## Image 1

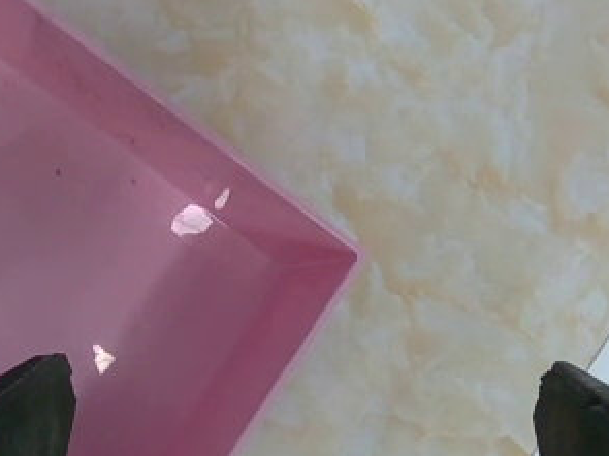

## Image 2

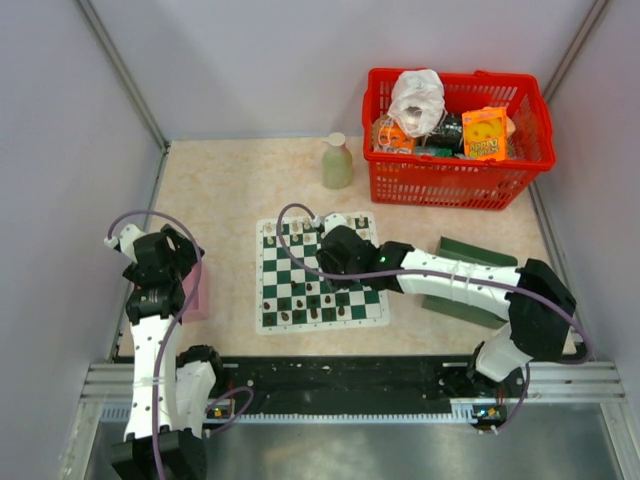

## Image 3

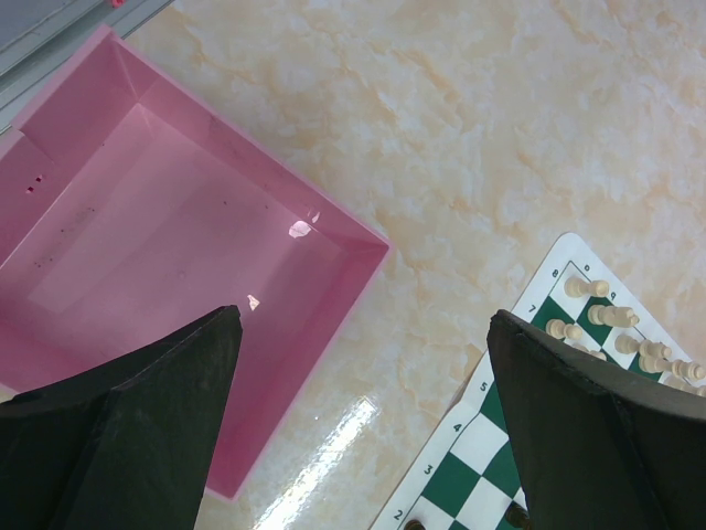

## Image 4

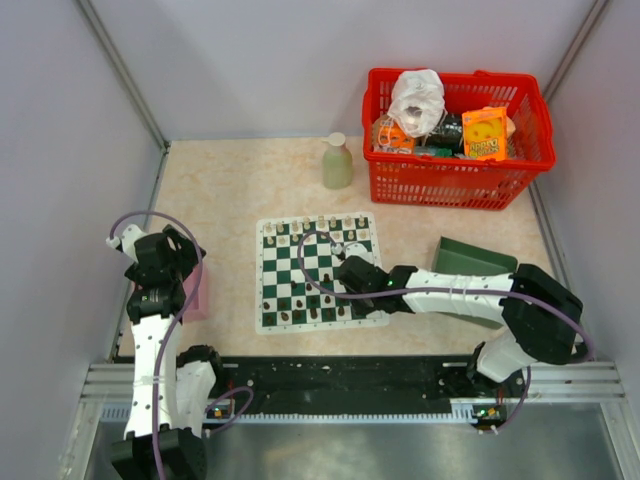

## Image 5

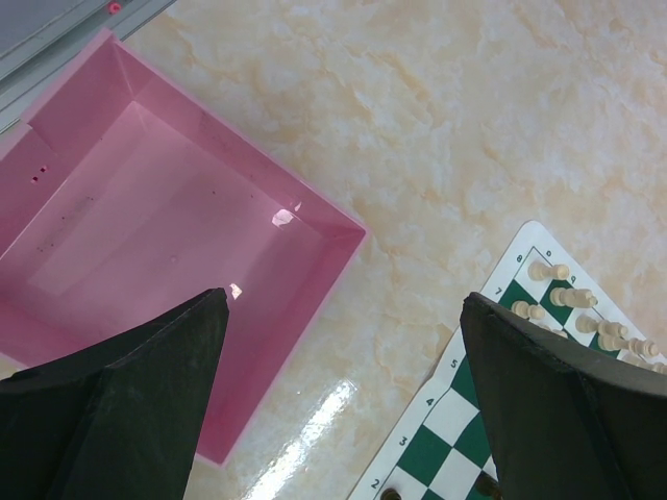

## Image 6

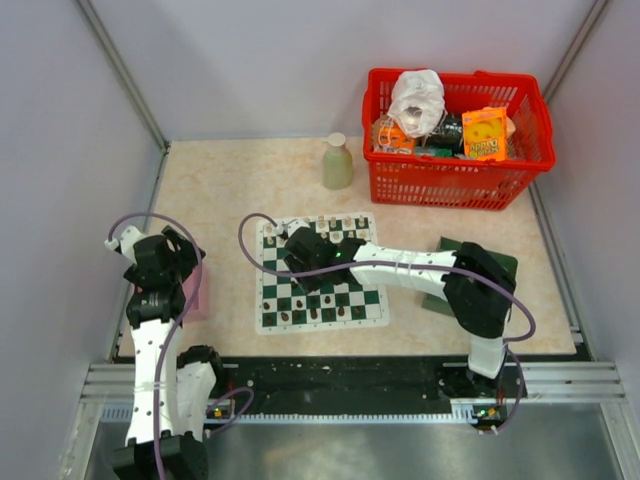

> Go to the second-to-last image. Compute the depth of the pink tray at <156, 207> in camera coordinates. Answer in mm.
263 mm.
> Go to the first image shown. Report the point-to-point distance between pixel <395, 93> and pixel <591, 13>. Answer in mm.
105 mm.
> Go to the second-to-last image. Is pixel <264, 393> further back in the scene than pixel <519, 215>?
No.
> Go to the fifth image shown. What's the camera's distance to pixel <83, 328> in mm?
247 mm.
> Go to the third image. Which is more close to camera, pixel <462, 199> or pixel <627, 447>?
Pixel <627, 447>.
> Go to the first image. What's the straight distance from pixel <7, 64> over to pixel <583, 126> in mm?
236 mm.
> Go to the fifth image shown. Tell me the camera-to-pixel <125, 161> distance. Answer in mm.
258 mm.
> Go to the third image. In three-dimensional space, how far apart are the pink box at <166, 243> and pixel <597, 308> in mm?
337 mm.
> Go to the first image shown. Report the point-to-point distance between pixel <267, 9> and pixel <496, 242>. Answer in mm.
131 mm.
